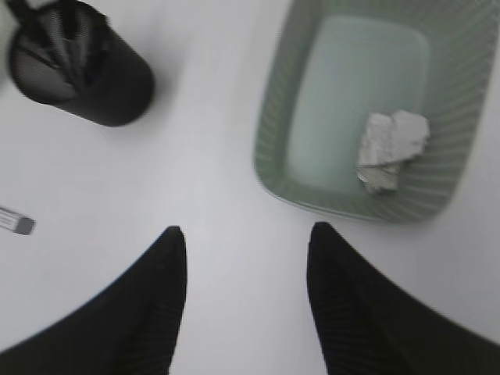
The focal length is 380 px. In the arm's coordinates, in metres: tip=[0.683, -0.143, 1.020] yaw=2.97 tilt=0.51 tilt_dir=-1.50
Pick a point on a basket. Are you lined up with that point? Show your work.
Basket: at (269, 149)
Spot straight below the gripper: (278, 217)
Offset right in the picture ≈ -0.005 m
Offset up in the picture ≈ 0.061 m
Picture right, in the arm's axes = (cos(yaw), sin(yaw)) = (cos(2.97), sin(2.97)) = (-0.985, 0.171)
Picture up, in the arm's axes = (-sin(yaw), cos(yaw)) = (-0.171, -0.985)
Move = offset right × picture right + offset up × picture up = -0.005 × (-0.985, 0.171) + 0.061 × (-0.171, -0.985) = (-0.006, -0.061) m
New position = tip + move = (0.683, -0.143) + (-0.006, -0.061) = (0.677, -0.204) m
Length of the move = √((-0.006)² + (-0.061)²) = 0.061 m
Lined up (within 0.02 m)? 0.061 ≥ 0.02, so no
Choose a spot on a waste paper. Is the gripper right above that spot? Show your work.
Waste paper: at (391, 149)
Spot straight below the gripper: (278, 217)
Offset right in the picture ≈ 0.093 m
Offset up in the picture ≈ 0.056 m
Picture right, in the arm's axes = (cos(yaw), sin(yaw)) = (cos(2.97), sin(2.97)) = (-0.985, 0.171)
Picture up, in the arm's axes = (-sin(yaw), cos(yaw)) = (-0.171, -0.985)
Move = offset right × picture right + offset up × picture up = 0.093 × (-0.985, 0.171) + 0.056 × (-0.171, -0.985) = (-0.101, -0.039) m
New position = tip + move = (0.683, -0.143) + (-0.101, -0.039) = (0.582, -0.182) m
Length of the move = √((-0.101)² + (-0.039)²) = 0.108 m
Lined up (within 0.02 m)? 0.108 ≥ 0.02, so no
